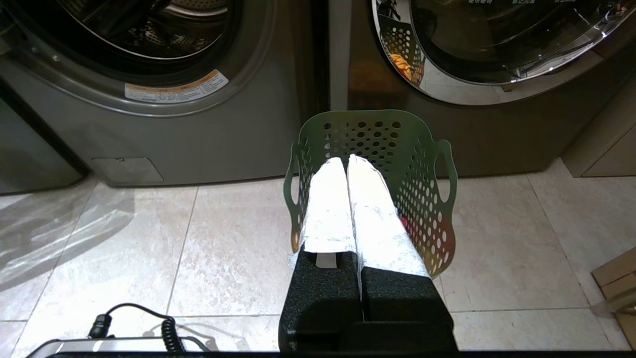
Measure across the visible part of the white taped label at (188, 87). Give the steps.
True size ≈ 25.0 cm
Edges: (126, 97), (228, 81)
Size in pixels = √((228 − 126)² + (97 − 81)²) = 103 px
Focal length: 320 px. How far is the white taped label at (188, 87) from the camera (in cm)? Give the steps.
Depth = focal length × true size / size in pixels = 320 × 25.0 / 103 = 77.7 cm
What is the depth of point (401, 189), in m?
0.87
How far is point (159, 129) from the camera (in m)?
0.82
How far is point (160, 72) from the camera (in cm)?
76.9
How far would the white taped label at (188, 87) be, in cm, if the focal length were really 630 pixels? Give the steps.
Depth = focal length × true size / size in pixels = 630 × 25.0 / 103 = 152.9 cm
